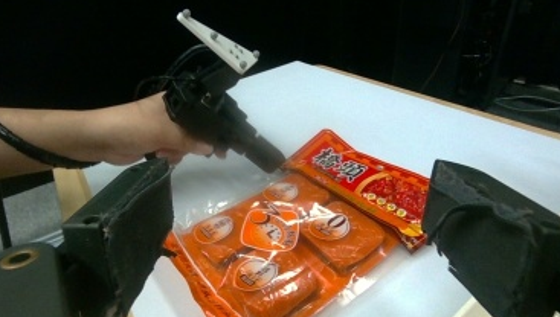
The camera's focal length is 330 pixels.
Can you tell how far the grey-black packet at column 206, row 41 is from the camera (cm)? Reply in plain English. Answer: I can't see the grey-black packet here.
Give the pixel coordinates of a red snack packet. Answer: column 370, row 180
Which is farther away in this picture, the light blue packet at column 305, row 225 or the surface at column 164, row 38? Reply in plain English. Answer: I can't see the light blue packet here.
